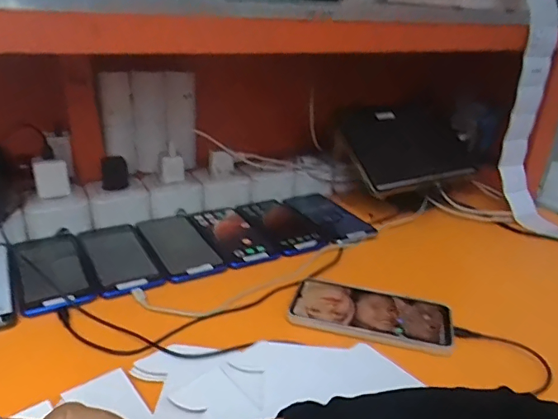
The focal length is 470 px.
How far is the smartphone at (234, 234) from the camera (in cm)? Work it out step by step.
Edges: (187, 215), (280, 256)
True size parallel to the image plane ≈ 14.4 cm
Apparent size = √((280 - 187)² + (256 - 215)²) = 102 px
Depth = focal length × true size / apparent size = 470 × 14.4 / 102 = 66.4 cm
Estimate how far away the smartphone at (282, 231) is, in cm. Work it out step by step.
Edges: (235, 209), (328, 241)
True size parallel to the image plane ≈ 14.7 cm
Apparent size = √((328 - 235)² + (241 - 209)²) = 98 px
Depth = focal length × true size / apparent size = 470 × 14.7 / 98 = 70.5 cm
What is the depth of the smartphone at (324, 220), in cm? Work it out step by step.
Edges: (283, 202), (377, 233)
True size parallel to the image plane ≈ 15.7 cm
Apparent size = √((377 - 283)² + (233 - 202)²) = 99 px
Depth = focal length × true size / apparent size = 470 × 15.7 / 99 = 74.5 cm
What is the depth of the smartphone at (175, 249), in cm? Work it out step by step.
Edges: (137, 225), (225, 268)
True size parallel to the image plane ≈ 13.2 cm
Apparent size = √((225 - 137)² + (268 - 225)²) = 98 px
Depth = focal length × true size / apparent size = 470 × 13.2 / 98 = 63.3 cm
